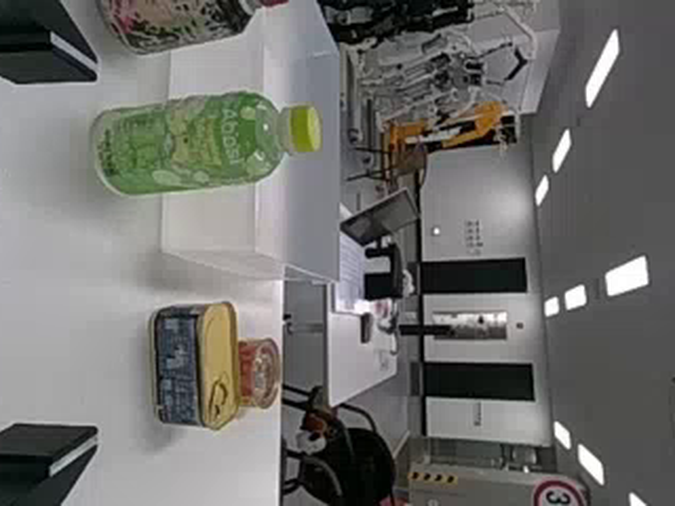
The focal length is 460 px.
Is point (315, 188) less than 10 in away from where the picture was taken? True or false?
false
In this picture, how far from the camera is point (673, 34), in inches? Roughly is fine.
About 150 in from the camera.
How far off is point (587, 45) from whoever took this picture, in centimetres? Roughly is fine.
That's 605 cm.
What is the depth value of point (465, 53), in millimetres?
Around 4113 mm.
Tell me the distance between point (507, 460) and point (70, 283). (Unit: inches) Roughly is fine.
Somewhere around 401 in.
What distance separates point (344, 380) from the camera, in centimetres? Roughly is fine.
139 cm or so.
